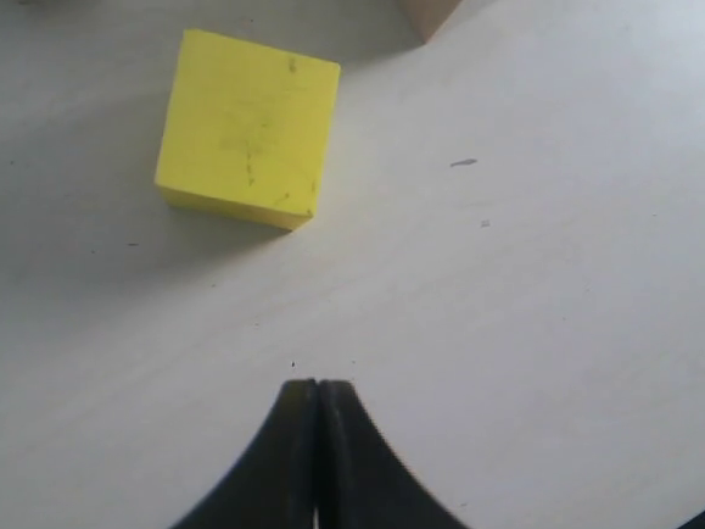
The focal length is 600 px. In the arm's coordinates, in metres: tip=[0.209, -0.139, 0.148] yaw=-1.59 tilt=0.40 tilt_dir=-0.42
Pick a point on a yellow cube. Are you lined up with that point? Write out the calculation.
Yellow cube: at (249, 128)
Going straight down, the gripper lands at: (262, 333)
Offset right in the image ≈ -0.010 m
Offset up in the image ≈ 0.084 m
Image right, in the arm's axes = (cos(yaw), sin(yaw)) = (cos(-1.59), sin(-1.59)) = (-0.019, -1.000)
Image up, in the arm's axes = (-sin(yaw), cos(yaw)) = (1.000, -0.019)
Move = offset right * image right + offset up * image up = -0.010 * (-0.019, -1.000) + 0.084 * (1.000, -0.019) = (0.084, 0.008) m
Target = tip + move = (0.209, -0.139) + (0.084, 0.008) = (0.293, -0.131) m
Length of the move = sqrt(0.084^2 + 0.008^2) = 0.084 m
Lined up (within 0.02 m)? 0.084 >= 0.02, so no
